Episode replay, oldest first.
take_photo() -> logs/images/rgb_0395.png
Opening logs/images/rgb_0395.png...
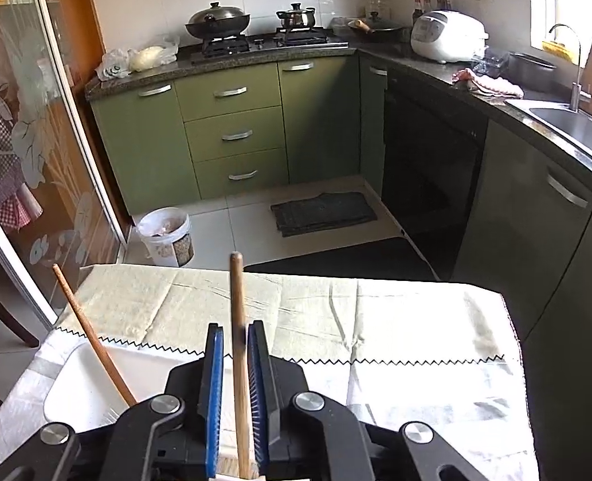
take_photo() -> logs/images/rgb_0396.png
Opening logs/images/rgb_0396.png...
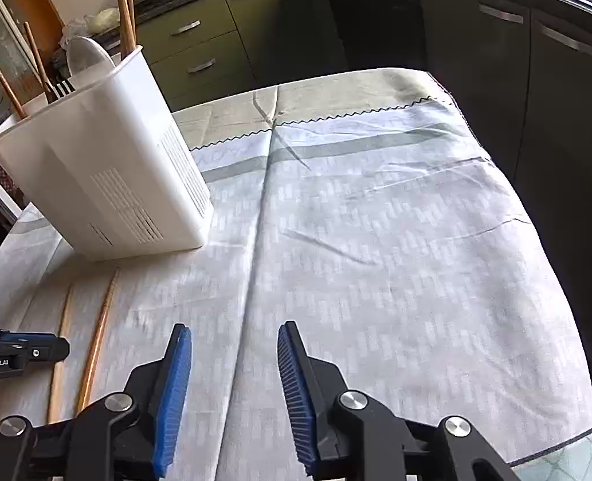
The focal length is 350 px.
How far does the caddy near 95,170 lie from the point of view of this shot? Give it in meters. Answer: 0.21 m
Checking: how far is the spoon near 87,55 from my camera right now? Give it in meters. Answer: 0.16 m
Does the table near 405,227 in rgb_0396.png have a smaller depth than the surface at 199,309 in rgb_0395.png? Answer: yes
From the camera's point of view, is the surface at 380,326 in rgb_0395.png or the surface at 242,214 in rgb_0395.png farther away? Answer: the surface at 242,214 in rgb_0395.png
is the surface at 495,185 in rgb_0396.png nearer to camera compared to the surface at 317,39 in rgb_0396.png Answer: yes
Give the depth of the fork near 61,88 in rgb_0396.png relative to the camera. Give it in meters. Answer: 0.21 m
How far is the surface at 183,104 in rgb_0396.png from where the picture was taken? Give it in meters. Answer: 1.66 m
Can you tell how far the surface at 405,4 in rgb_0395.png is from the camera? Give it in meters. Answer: 1.59 m
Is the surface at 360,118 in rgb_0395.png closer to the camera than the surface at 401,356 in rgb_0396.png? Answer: no
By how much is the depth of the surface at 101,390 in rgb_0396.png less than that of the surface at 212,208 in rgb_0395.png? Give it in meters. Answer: 1.64 m
